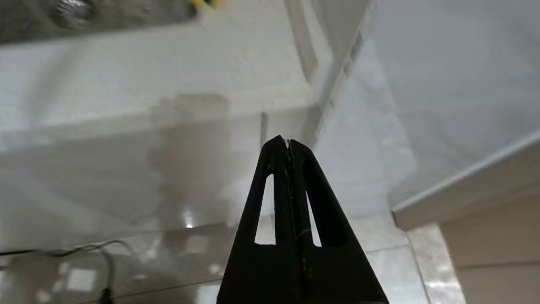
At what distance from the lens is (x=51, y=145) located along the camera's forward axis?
0.341 m

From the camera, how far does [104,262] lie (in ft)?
3.426

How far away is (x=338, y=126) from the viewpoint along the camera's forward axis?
424 millimetres

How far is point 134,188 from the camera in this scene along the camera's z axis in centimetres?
50.5

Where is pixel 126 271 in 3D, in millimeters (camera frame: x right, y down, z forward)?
(-482, 403, 1045)

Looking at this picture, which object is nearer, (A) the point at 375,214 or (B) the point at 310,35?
(B) the point at 310,35

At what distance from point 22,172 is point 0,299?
3.118 ft

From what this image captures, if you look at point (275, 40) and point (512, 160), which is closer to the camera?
point (275, 40)

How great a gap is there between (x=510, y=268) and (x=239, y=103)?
97.0cm

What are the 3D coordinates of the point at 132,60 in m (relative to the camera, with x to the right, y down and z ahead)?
(-0.146, -0.097, 0.337)

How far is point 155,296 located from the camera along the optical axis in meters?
1.035

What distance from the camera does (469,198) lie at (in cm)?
80.3

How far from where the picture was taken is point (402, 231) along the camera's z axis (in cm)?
113.7

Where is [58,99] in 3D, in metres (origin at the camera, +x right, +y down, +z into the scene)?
(-0.214, -0.054, 0.316)

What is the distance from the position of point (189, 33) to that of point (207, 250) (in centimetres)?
87.6

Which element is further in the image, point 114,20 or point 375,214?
point 375,214

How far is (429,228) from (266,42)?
105.3 centimetres

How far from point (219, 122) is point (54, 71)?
0.180 metres

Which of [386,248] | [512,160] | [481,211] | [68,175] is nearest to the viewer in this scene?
[68,175]

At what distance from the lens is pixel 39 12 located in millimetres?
357

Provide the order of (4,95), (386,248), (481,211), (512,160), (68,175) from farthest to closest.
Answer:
(386,248)
(481,211)
(512,160)
(68,175)
(4,95)

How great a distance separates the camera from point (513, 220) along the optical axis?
0.852 m

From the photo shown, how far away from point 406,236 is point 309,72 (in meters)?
0.991
